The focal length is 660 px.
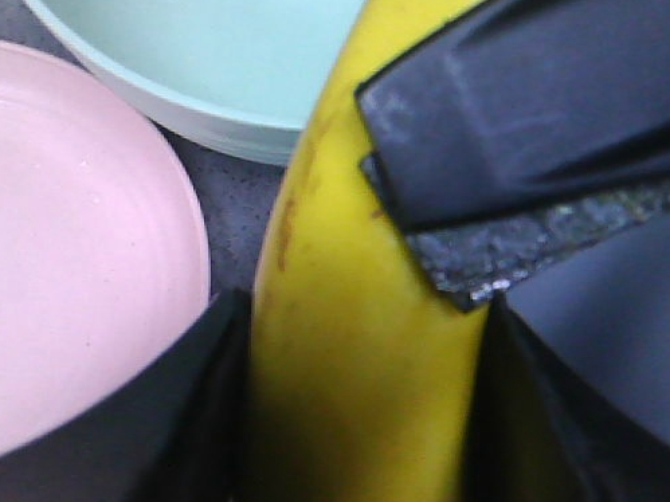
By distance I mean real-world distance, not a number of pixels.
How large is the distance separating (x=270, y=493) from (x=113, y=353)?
148mm

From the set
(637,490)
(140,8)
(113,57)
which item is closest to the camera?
(637,490)

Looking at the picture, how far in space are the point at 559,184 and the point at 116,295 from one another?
20.1cm

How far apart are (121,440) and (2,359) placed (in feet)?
0.618

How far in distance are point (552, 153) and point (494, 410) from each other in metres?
0.045

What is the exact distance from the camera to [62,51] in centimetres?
28.3

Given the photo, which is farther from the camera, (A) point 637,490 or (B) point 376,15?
(B) point 376,15

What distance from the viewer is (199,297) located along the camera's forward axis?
233mm

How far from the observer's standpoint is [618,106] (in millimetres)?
75

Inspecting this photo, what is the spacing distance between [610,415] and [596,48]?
0.152 ft

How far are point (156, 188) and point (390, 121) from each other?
178 mm

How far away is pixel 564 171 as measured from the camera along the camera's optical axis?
0.258 feet

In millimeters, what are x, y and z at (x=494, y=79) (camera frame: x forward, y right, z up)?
(80, 20, 21)

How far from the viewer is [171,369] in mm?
94

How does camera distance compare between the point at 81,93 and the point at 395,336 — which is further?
the point at 81,93

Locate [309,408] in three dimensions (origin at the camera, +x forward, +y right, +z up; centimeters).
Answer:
(10.2, -0.4, -2.4)

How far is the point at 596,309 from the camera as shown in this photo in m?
0.257

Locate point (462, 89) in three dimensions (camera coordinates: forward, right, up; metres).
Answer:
(0.081, 0.016, 0.020)

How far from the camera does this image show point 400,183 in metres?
0.087

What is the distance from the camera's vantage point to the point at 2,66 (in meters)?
0.256

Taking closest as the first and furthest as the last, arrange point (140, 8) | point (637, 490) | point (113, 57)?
1. point (637, 490)
2. point (113, 57)
3. point (140, 8)

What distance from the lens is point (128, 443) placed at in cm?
7.6

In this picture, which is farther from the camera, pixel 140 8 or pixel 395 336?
pixel 140 8
